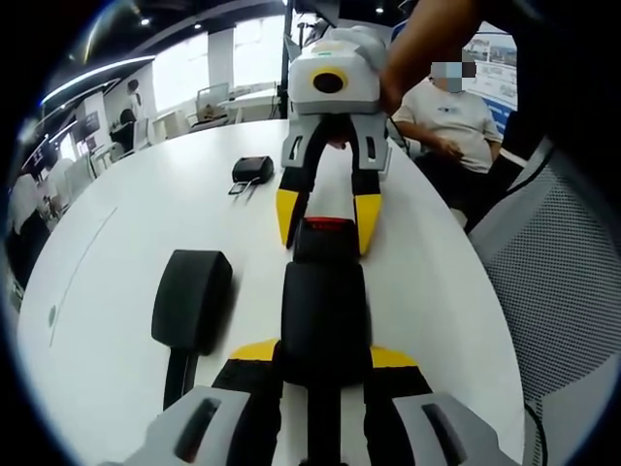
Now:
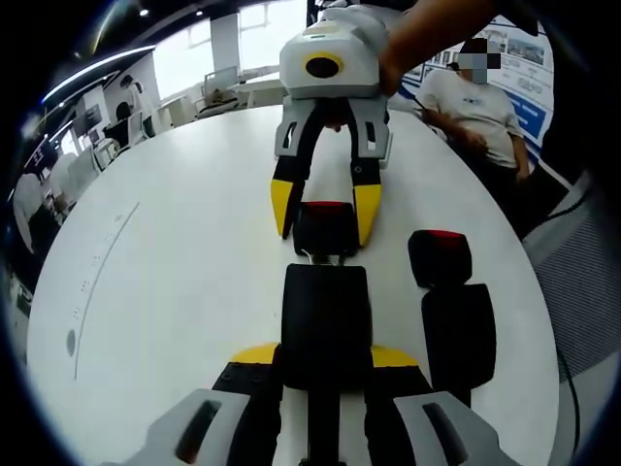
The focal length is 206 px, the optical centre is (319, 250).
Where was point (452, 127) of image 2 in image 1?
[427, 137]
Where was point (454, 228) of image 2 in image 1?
hidden
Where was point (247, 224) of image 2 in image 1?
[179, 222]
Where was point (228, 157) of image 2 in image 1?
[186, 170]
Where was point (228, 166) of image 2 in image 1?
[183, 177]
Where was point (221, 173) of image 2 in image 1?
[177, 183]
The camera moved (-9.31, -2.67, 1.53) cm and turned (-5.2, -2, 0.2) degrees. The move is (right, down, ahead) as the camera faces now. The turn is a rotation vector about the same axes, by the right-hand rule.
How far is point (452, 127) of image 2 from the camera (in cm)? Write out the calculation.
Same point in image 1: (427, 137)
Lens distortion: too large to triangulate
Depth by eye ≈ 69.1 cm
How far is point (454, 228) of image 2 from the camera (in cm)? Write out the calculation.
Same point in image 1: hidden, so can't triangulate
Depth by eye ≈ 19.3 cm
